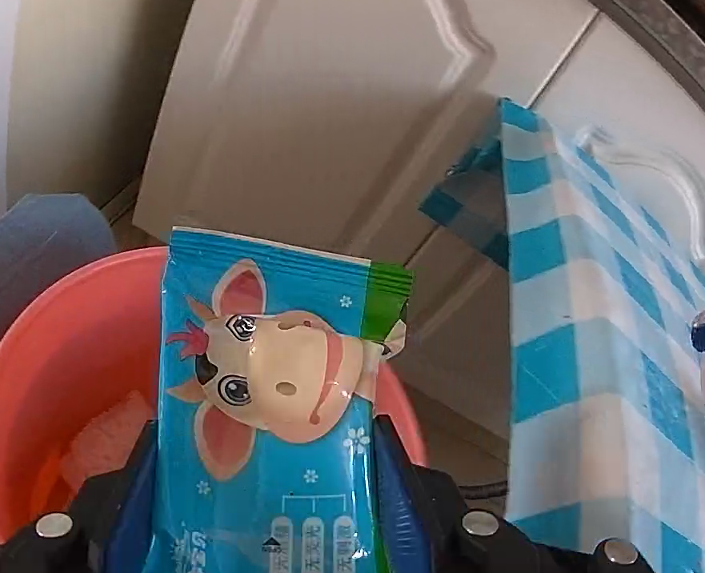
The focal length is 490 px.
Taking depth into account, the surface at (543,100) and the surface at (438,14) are 148mm apart.
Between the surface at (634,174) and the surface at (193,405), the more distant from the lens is the surface at (634,174).
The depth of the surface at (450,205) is 600mm.
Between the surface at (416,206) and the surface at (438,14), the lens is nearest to the surface at (438,14).
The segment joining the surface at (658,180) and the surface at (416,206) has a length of 320mm.
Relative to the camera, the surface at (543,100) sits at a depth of 493mm.
